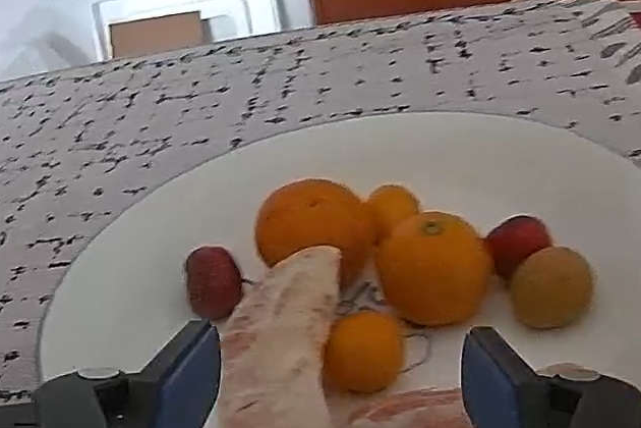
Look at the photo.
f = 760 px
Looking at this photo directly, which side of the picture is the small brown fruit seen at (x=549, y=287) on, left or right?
right

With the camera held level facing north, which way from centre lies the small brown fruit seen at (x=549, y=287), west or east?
east

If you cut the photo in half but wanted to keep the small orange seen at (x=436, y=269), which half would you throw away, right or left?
left

